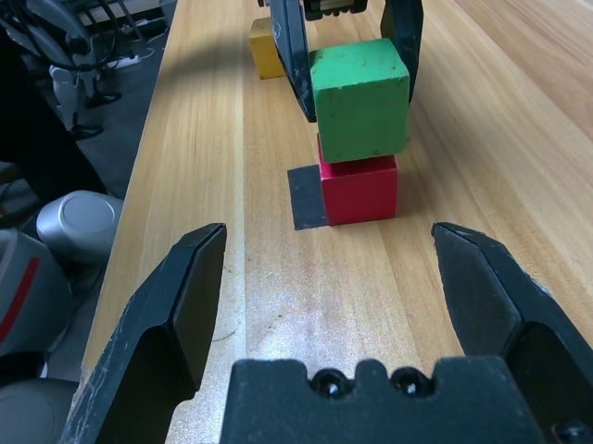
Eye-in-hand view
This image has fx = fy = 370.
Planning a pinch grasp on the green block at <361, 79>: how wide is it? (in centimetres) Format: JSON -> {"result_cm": 4.0}
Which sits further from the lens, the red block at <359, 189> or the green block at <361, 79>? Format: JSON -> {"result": "red block"}
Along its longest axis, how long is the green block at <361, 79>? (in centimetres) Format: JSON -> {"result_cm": 5.7}
